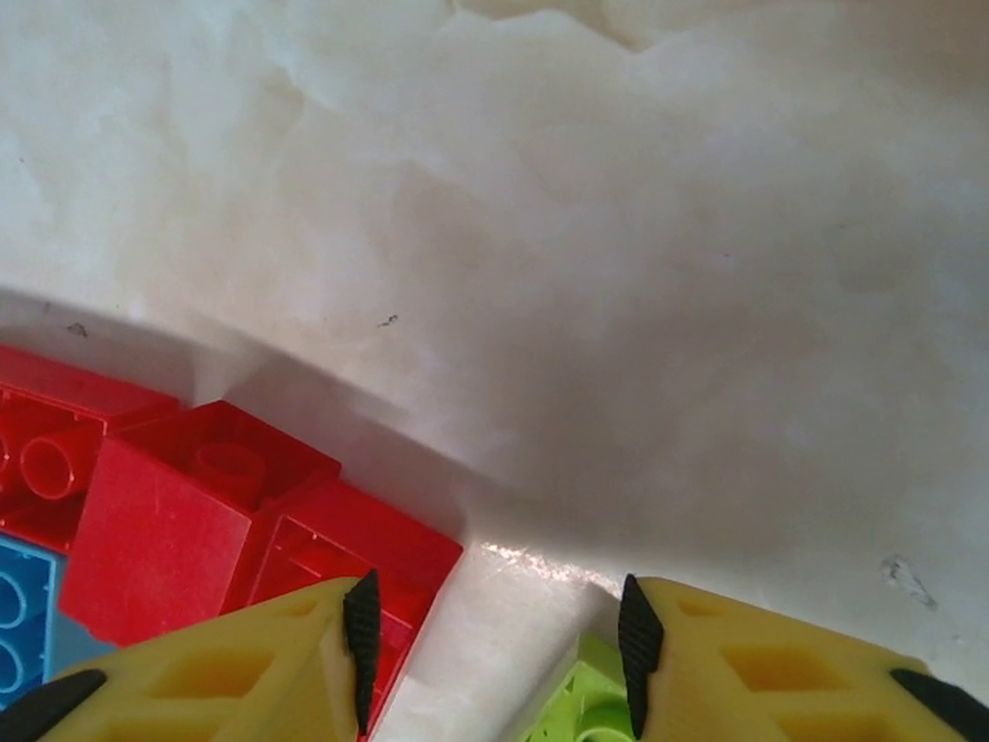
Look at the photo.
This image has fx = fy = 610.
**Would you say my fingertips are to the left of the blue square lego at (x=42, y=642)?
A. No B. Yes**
A

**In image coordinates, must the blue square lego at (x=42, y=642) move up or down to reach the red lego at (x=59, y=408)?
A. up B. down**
A

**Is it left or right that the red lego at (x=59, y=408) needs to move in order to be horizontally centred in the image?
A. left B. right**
B

